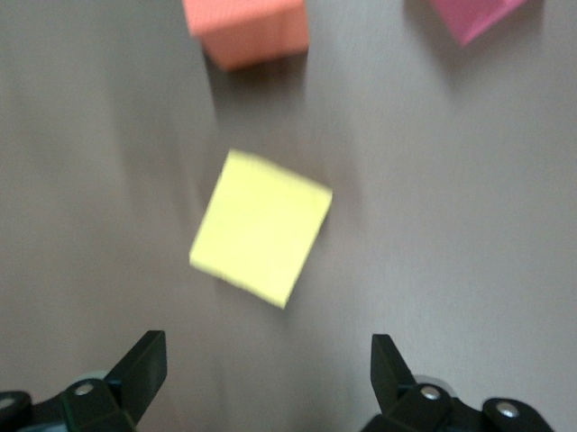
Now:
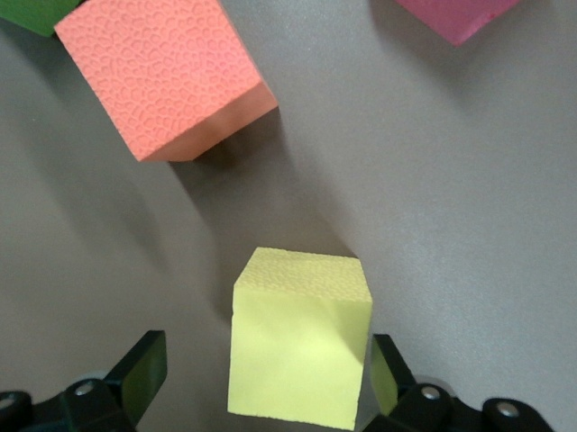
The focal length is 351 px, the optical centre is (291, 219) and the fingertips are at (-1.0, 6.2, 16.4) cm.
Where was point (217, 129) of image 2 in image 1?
[263, 39]
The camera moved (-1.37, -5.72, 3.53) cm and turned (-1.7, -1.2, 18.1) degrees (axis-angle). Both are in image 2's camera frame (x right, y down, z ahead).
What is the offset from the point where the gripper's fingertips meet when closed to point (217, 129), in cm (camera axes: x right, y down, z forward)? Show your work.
In image 1: (263, 39)
Lens distortion: small
Without the rotation = (263, 39) rotated by (1.7, 1.2, -18.1) degrees = (213, 43)
Shift in y = 43 − 129 = -86 px
Pixels from centre = 43 − 219 = -176 px
Depth = (focal length × move down − pixels from centre × move ahead) ÷ shift = (351 × (-5.72) − (-176) × 3.53) ÷ (-86) = (-2007.72 − (-621.28)) ÷ (-86) = -1386.44 ÷ (-86) = 16.1 cm
Right of the camera = (x − centre x) × depth ÷ focal length = (217 − 291) × 16.1 ÷ 351 = -3.4 cm
Down from the camera = (y − centre y) × depth ÷ focal length = (129 − 219) × 16.1 ÷ 351 = -4.1 cm
From the fingertips = (right, down, depth) − fingertips = (-3.4, -4.1, 16.1) − (-1.0, 6.2, 16.4) = (-2.4, -10.3, -0.3) cm
Is that point where the fingertips would close? no
